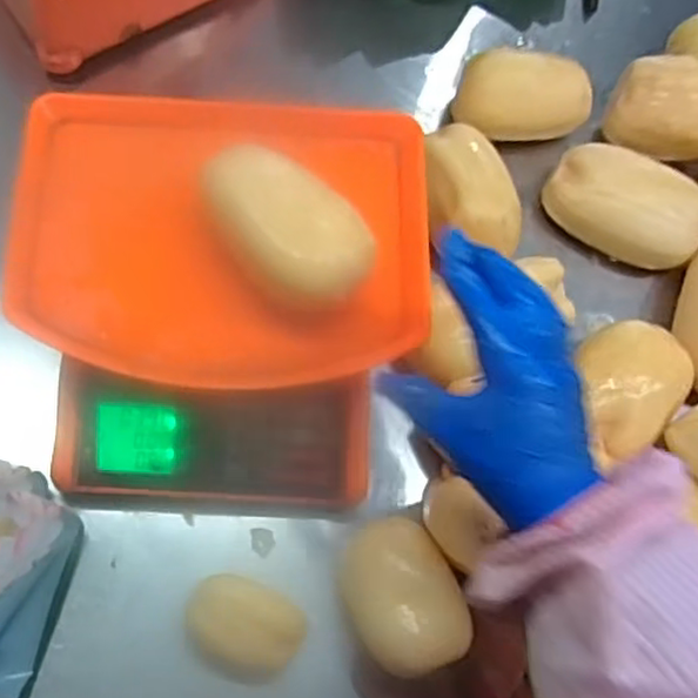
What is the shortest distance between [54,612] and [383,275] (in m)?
0.340

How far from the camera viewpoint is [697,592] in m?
0.378

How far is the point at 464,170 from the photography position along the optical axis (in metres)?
0.667

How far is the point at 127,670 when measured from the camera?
514 mm

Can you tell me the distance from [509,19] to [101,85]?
0.404 m

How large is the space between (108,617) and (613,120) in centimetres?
60.7

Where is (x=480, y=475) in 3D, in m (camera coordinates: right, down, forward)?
(0.067, 0.072, 0.432)

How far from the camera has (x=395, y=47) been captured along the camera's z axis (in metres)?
0.801

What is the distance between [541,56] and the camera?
2.276 ft

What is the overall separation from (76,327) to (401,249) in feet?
0.745

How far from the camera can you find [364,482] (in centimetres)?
55.6

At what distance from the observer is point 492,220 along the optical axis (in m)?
0.654

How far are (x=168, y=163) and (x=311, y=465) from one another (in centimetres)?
24.8

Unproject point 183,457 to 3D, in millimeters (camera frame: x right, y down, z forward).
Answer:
(-127, 83, 543)

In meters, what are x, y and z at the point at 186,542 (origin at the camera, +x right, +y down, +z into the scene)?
(-0.129, 0.150, 0.556)

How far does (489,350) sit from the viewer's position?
42.9 cm

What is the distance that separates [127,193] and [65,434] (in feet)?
0.594

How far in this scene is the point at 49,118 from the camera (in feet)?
1.752
